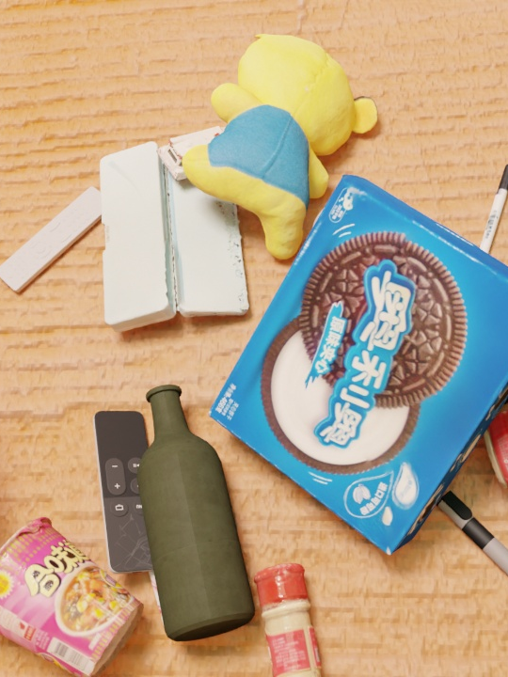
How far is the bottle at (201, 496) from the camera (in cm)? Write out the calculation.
Endpoints: (164, 384), (214, 636)
Real size: about 21.1 cm
Size in the image = sqrt((214 - 164)^2 + (636 - 384)^2) = 257 px
Focal length: about 860 px
Distance = focal length * real size / size in the image = 860 * 21.1 / 257 = 70.6 cm
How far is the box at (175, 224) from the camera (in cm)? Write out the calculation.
Endpoints: (152, 141), (152, 324)
Real size: about 17.6 cm
Size in the image = 324 - 141 = 183 px
Distance = focal length * real size / size in the image = 860 * 17.6 / 183 = 82.7 cm
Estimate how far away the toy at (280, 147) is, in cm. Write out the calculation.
Endpoints: (315, 43), (219, 200)
Real size: about 17.6 cm
Size in the image = sqrt((315 - 219)^2 + (200 - 43)^2) = 184 px
Distance = focal length * real size / size in the image = 860 * 17.6 / 184 = 82.3 cm
